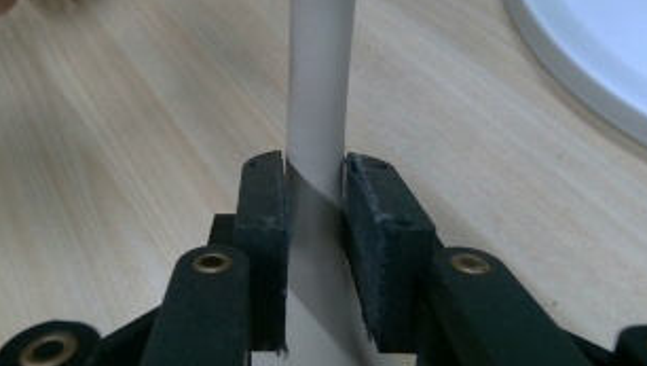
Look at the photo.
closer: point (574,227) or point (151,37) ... point (574,227)
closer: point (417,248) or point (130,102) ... point (417,248)
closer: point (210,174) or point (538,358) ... point (538,358)
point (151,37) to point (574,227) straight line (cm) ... 18.2
